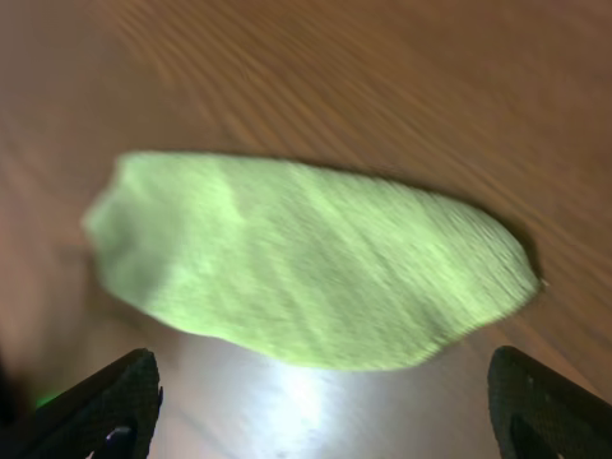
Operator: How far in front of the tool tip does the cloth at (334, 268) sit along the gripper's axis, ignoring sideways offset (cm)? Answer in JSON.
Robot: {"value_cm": 17.4}
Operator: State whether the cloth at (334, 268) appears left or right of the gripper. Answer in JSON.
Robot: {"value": "right"}
